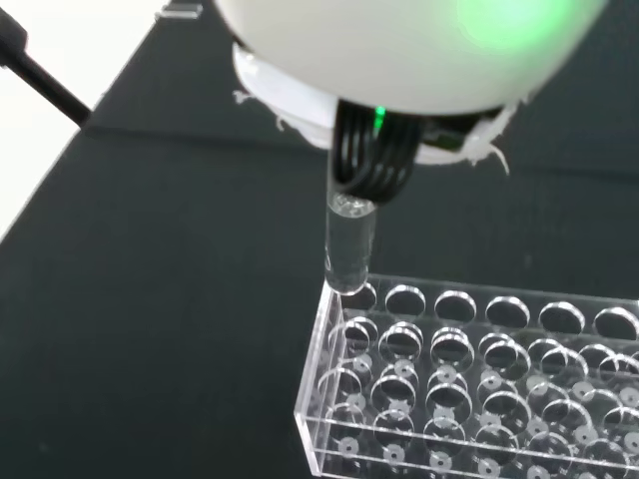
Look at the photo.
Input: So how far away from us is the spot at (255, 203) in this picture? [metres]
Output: 0.441 m.
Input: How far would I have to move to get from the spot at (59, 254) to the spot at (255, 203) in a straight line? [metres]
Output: 0.139 m.
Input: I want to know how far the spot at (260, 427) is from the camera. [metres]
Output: 0.331 m.
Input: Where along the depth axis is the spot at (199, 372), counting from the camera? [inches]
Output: 14.0 in.
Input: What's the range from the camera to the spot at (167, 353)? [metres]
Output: 0.366 m.
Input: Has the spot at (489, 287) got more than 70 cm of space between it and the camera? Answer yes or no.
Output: No.
